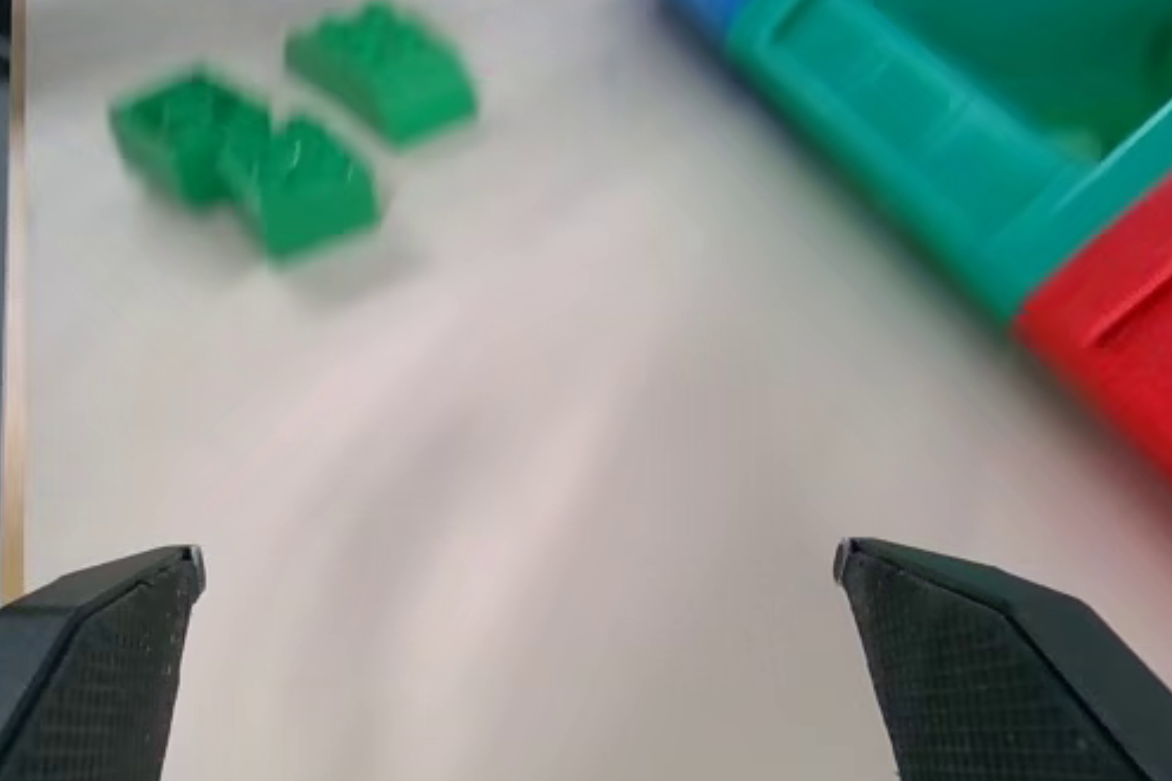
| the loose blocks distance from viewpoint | 0.26 m |
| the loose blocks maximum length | 0.05 m |
